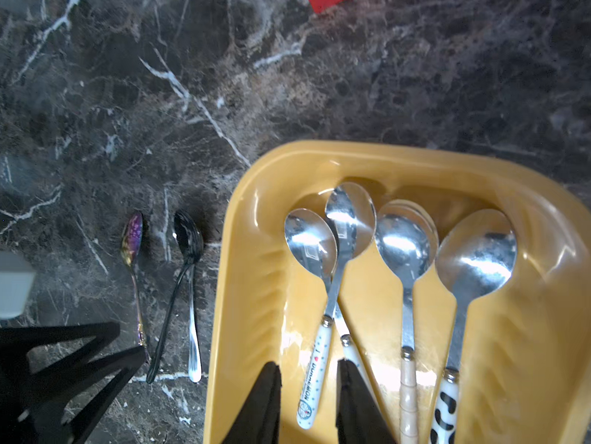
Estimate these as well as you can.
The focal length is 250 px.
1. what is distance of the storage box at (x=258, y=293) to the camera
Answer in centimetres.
17.7
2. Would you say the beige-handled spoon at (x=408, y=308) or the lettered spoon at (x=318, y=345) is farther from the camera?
lettered spoon
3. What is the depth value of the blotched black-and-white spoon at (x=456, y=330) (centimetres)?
14.9
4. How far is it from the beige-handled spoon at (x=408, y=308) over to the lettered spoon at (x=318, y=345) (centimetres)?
6.9
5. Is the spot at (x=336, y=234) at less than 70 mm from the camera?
no
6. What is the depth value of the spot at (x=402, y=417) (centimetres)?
15.9
